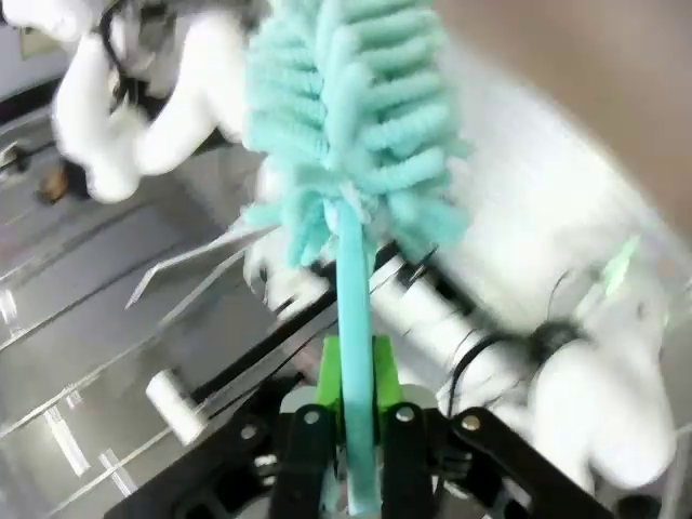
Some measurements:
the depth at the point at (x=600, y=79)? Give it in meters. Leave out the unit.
0.414

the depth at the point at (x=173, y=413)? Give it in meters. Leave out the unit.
0.362

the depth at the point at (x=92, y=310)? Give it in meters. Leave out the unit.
2.840

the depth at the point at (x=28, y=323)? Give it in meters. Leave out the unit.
2.516

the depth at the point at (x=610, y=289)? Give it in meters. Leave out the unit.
0.608

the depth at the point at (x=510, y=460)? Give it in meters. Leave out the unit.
0.080

